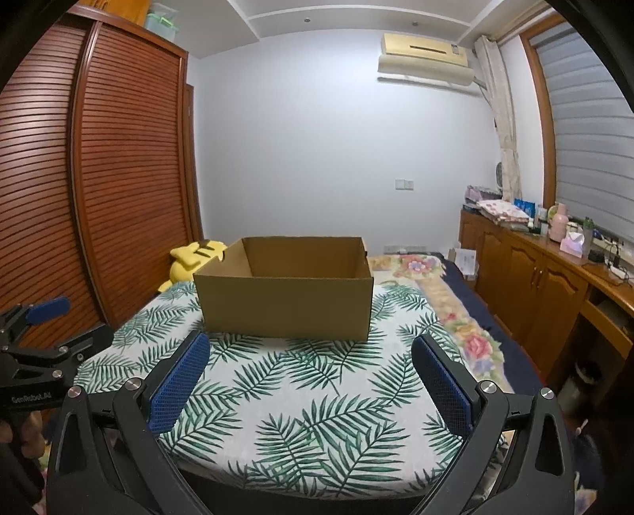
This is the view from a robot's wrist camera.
Which has the lower depth value, the surface at column 347, row 383 or the floral bedspread at column 455, row 312?
Options: the surface at column 347, row 383 | the floral bedspread at column 455, row 312
Answer: the surface at column 347, row 383
Determine the distance from the surface at column 213, row 68 to the floral bedspread at column 455, row 312.
Options: 4.9 meters | 2.8 meters
Answer: 2.8 meters
Where along the depth axis is the surface at column 373, row 170, counting from the camera?
Options: 1.0 meters | 2.0 meters | 0.5 meters | 0.3 meters
Answer: 2.0 meters
